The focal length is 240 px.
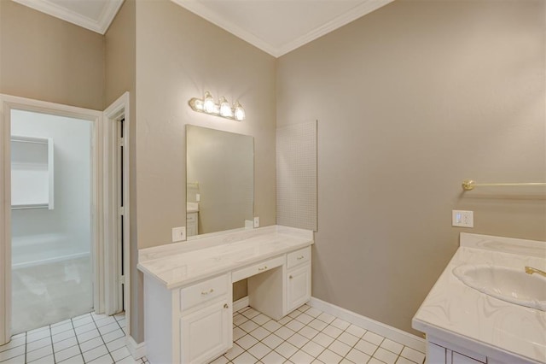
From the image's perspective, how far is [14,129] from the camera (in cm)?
370

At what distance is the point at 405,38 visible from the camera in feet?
6.63

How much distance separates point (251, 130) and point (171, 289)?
1.79 metres

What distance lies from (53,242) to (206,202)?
3.59 m

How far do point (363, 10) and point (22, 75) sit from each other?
3.08 m

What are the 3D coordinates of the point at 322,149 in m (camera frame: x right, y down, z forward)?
(0.53, -0.35, 2.56)

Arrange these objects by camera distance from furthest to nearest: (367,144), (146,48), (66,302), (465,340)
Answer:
(66,302), (367,144), (146,48), (465,340)

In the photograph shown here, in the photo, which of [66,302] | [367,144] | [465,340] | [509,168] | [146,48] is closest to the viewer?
[465,340]

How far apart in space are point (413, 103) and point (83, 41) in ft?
10.4

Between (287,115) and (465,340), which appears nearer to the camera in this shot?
(465,340)

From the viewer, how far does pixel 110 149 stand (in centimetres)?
245

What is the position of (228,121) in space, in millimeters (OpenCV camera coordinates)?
(-465, -625, 2504)

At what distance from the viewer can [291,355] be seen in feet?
6.26

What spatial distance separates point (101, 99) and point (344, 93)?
8.20ft

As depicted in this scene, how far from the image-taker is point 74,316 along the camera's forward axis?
8.00 ft

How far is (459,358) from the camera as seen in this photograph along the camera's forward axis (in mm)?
786

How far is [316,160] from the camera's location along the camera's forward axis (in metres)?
2.61

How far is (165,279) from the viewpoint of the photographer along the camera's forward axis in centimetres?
153

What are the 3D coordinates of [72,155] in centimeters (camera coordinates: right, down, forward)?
(-351, -47, 423)

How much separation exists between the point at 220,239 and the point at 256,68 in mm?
1935

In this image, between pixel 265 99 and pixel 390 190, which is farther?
pixel 265 99

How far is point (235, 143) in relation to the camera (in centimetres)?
258

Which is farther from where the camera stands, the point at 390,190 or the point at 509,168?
the point at 390,190
